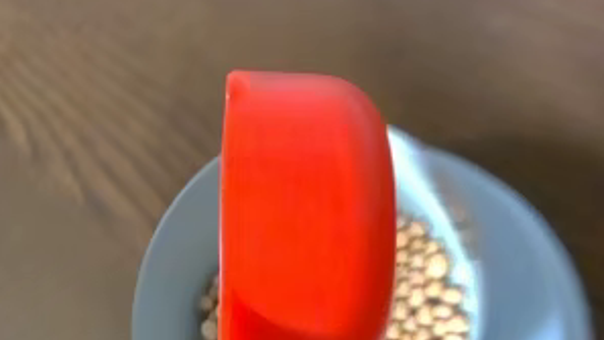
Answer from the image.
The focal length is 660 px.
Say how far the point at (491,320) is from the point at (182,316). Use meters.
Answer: 0.107 m
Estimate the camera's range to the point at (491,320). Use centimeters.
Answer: Depth: 21.7 cm.
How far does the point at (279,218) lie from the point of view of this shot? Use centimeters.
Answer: 10.5 cm from the camera.
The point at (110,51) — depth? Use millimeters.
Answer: The camera is 432 mm from the point at (110,51).
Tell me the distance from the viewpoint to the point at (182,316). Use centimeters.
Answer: About 24.0 cm.
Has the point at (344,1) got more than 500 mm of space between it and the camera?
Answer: no
